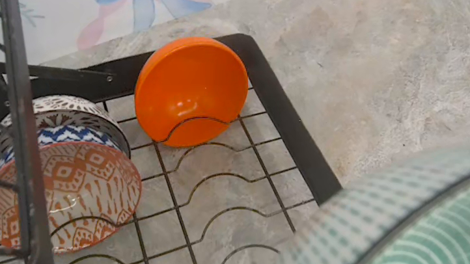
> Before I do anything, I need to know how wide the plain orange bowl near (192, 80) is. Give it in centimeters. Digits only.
11.1
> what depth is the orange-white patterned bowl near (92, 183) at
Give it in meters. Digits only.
0.381
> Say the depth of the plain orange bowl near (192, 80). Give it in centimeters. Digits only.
42.2
